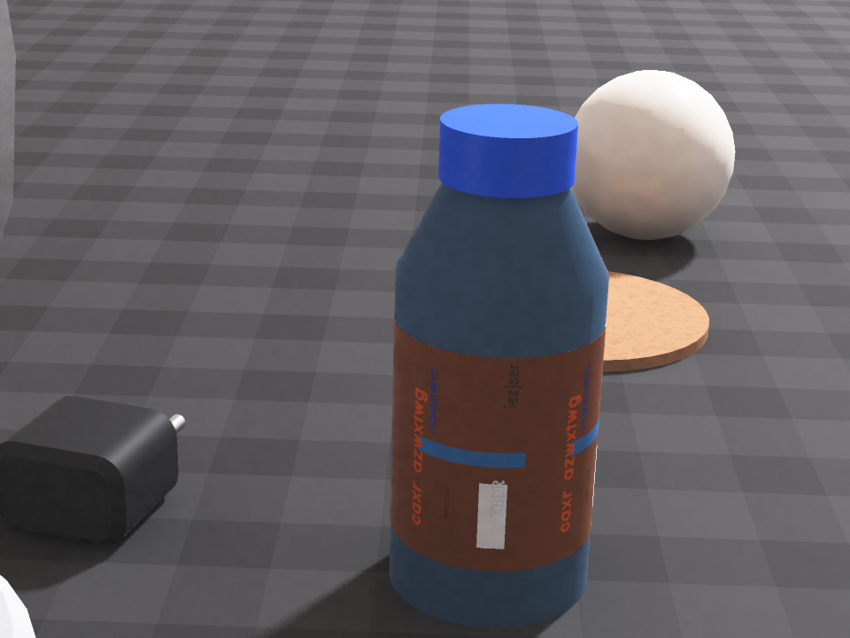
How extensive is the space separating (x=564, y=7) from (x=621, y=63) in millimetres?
187

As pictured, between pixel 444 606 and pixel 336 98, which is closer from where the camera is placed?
pixel 444 606

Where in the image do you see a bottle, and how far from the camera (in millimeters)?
(497,377), 329 millimeters

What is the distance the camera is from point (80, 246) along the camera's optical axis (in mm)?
592

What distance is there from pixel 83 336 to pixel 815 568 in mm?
252

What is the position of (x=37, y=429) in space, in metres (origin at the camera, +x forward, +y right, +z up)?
(0.386, -0.097, -0.028)

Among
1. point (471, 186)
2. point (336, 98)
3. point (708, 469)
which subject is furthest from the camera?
point (336, 98)

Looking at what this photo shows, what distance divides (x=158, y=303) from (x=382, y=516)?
170 mm

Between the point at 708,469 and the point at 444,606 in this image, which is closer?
the point at 444,606

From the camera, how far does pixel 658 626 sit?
13.96 inches

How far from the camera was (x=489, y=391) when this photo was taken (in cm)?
33.1

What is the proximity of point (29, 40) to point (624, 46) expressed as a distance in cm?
37.3

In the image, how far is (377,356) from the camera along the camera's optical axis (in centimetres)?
49.9

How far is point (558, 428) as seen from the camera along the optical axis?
338 mm

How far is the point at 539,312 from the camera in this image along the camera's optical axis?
32.5 cm

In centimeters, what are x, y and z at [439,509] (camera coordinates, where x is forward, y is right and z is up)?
(34.5, 0.3, -4.3)

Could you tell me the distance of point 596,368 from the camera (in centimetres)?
34.3

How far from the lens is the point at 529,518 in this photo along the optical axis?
343 mm
